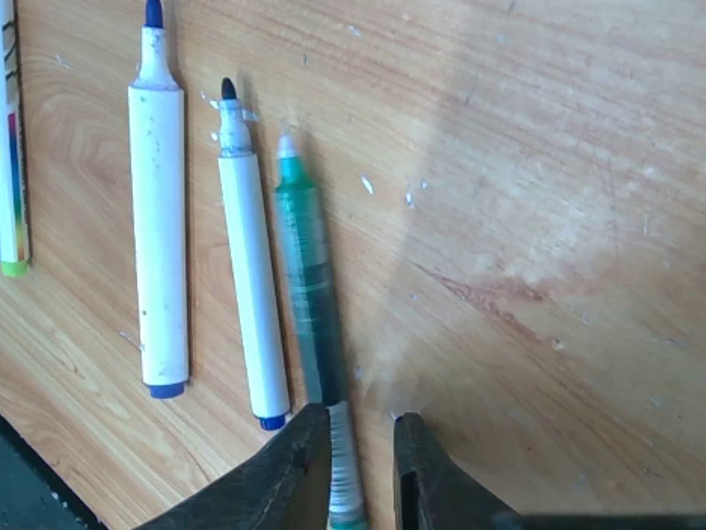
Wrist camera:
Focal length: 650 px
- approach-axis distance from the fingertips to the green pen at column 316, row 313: 2.0 cm
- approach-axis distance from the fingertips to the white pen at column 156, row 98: 6.2 cm
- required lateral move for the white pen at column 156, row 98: Left
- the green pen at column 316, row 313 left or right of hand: Left
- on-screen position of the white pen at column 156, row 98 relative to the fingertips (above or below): Above
